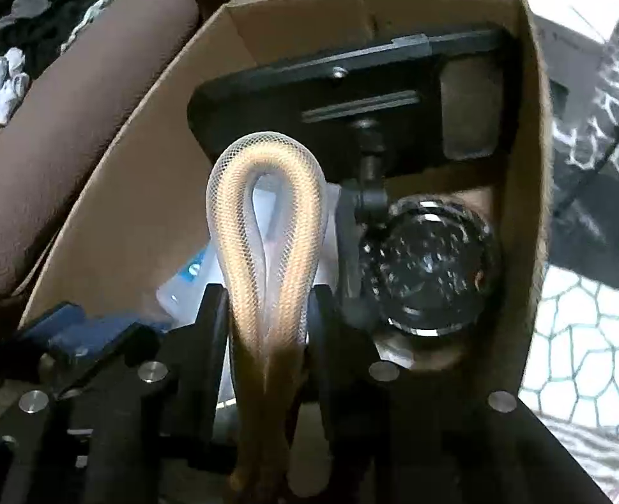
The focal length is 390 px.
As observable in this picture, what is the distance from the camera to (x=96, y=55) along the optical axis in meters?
0.543

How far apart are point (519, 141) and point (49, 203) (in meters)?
0.636

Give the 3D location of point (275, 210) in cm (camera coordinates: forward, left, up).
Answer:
(21.0, 1.8, 2.2)

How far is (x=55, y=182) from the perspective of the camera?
1.747ft

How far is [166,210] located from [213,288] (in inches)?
4.58

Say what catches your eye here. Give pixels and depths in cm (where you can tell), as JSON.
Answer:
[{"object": "hose", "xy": [265, 194]}, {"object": "desk", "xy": [586, 329], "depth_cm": 21.1}, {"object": "black flat-plated stand", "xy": [350, 86], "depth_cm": 18.4}]

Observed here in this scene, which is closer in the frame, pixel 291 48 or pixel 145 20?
pixel 291 48

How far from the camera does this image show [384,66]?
174mm

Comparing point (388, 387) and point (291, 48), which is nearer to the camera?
point (388, 387)

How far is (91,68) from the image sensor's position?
1.760ft

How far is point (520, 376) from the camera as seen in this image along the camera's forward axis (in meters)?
0.090

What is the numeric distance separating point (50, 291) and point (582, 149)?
366mm

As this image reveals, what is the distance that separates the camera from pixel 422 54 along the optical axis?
169mm

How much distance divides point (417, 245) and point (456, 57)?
0.323 feet

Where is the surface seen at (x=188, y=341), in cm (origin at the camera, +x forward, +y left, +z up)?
(9.3, 2.9, -2.3)

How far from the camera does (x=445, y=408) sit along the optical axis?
78 millimetres

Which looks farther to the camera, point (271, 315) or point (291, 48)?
point (291, 48)

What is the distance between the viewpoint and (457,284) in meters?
0.191
